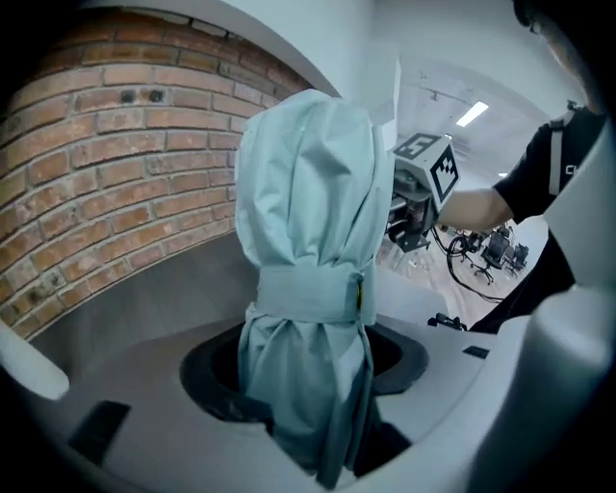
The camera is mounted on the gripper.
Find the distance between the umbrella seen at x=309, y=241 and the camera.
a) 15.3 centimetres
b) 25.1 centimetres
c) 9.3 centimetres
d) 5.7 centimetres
c
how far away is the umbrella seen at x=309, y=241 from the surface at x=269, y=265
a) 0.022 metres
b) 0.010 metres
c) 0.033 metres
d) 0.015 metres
c
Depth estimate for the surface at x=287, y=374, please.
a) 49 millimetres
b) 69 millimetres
b
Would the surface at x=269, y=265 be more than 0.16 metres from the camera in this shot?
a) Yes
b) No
b
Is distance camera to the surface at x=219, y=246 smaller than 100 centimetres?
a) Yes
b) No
a
